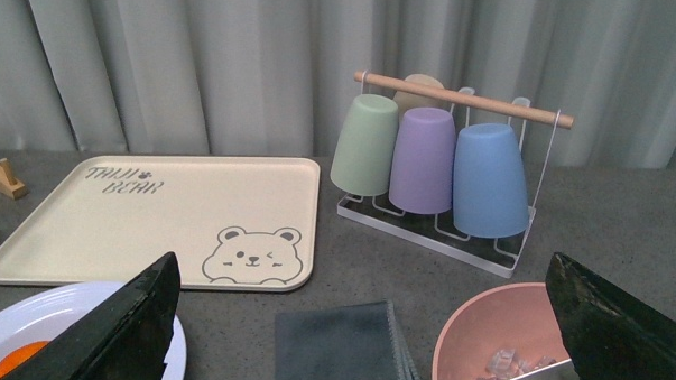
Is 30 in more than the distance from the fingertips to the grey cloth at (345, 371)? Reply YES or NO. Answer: YES.
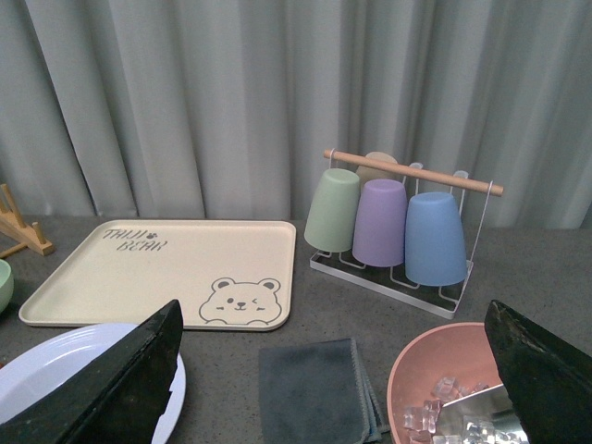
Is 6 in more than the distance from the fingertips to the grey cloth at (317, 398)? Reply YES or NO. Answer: NO.
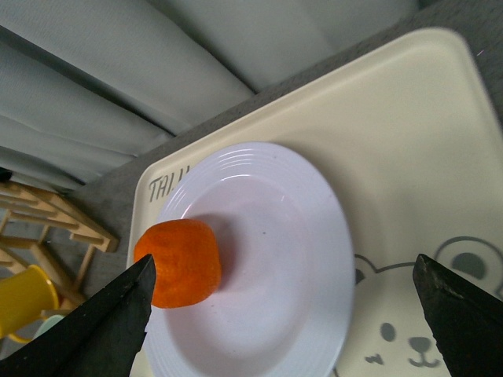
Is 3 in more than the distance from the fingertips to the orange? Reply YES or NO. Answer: NO.
